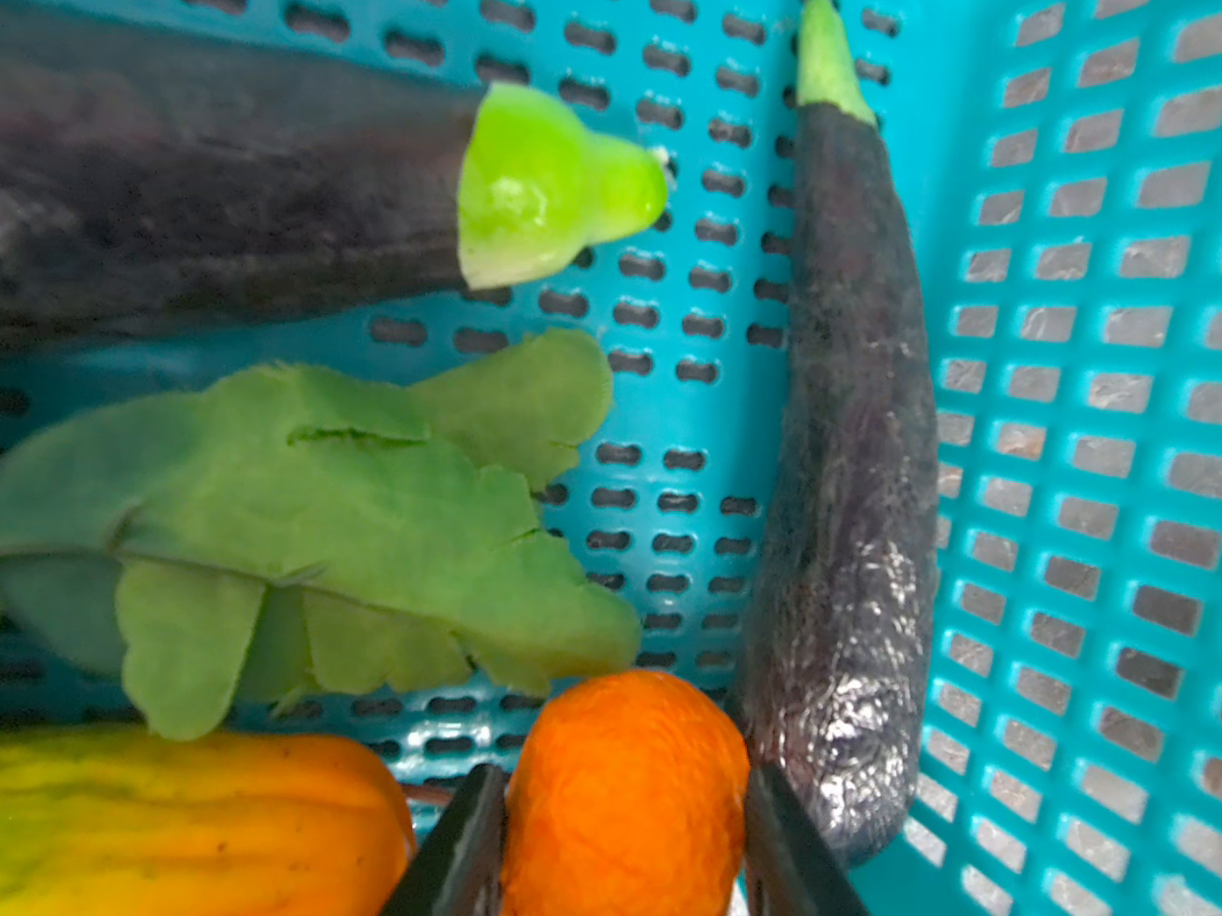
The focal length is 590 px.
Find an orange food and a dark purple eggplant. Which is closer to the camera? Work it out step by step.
Orange food: pixel (622, 857), depth ≈ 7.5 cm
Dark purple eggplant: pixel (827, 699), depth ≈ 11.1 cm
Compare the depths: 7.5 < 11.1
Answer: orange food
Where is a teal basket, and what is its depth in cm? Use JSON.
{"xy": [1166, 134], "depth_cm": 10.0}
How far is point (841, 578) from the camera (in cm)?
10.8
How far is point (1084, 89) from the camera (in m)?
0.107
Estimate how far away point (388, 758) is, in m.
0.126
